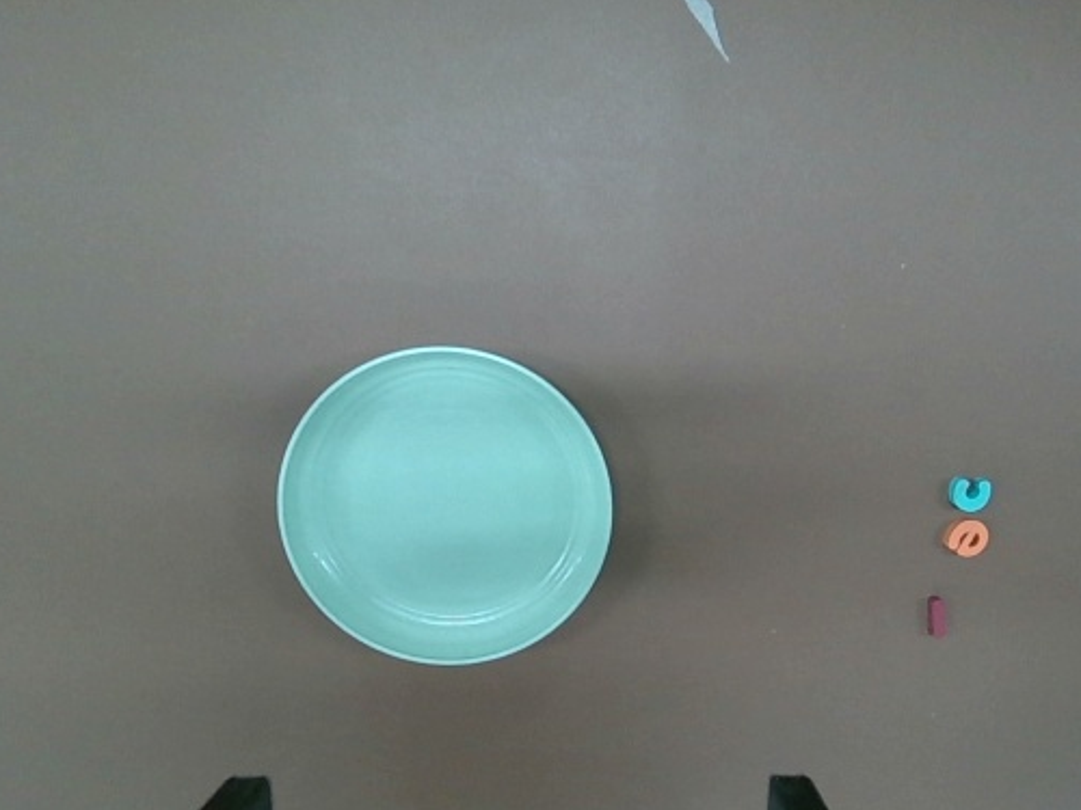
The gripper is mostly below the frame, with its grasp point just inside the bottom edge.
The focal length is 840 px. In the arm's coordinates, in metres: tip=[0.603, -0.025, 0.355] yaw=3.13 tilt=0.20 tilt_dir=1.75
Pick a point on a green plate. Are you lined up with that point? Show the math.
Green plate: pixel (446, 495)
Spot straight below the gripper: (533, 416)
Offset right in the picture ≈ -0.055 m
Offset up in the picture ≈ -0.049 m
Picture right, in the arm's axes = (cos(yaw), sin(yaw)) = (cos(3.13), sin(3.13)) = (-1.000, 0.012)
Picture up, in the arm's axes = (-sin(yaw), cos(yaw)) = (-0.012, -1.000)
Move = offset right × picture right + offset up × picture up = -0.055 × (-1.000, 0.012) + (-0.049) × (-0.012, -1.000) = (0.056, 0.048) m
Goal = tip + move = (0.603, -0.025) + (0.056, 0.048) = (0.659, 0.023) m
Length of the move = √(0.056² + 0.048²) = 0.074 m
Lined up (within 0.02 m)? 0.074 ≥ 0.02, so no
